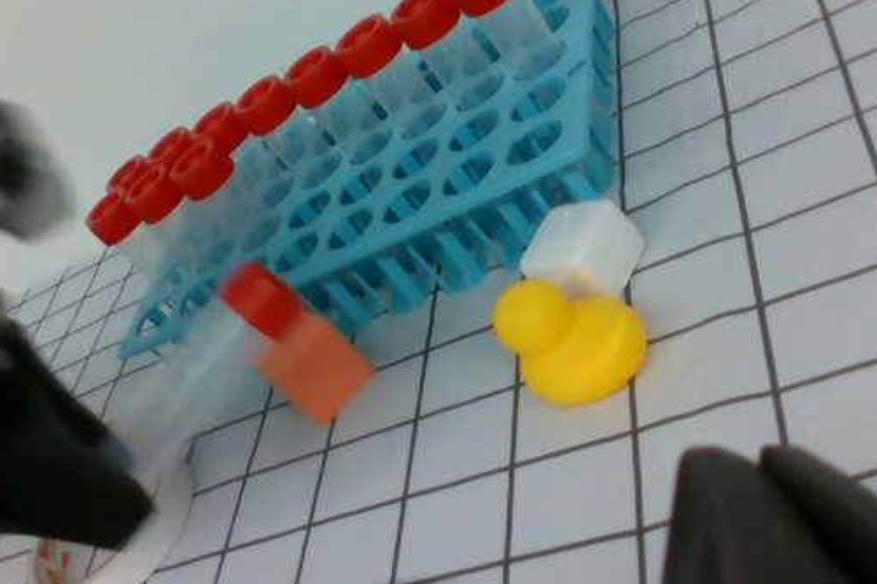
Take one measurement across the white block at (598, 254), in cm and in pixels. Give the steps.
Physical size ≈ 3.7 cm
Edges: (541, 226), (632, 271)
Size in pixels = √((632 − 541)² + (271 − 226)²) = 102 px
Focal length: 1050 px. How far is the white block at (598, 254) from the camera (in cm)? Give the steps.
Distance from the camera = focal length × physical size / size in pixels = 1050 × 3.7 / 102 = 38.1 cm
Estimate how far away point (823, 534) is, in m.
0.092
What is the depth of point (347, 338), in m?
0.490
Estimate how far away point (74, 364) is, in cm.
67.1
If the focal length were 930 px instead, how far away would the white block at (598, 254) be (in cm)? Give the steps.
Distance from the camera = focal length × physical size / size in pixels = 930 × 3.7 / 102 = 33.7 cm
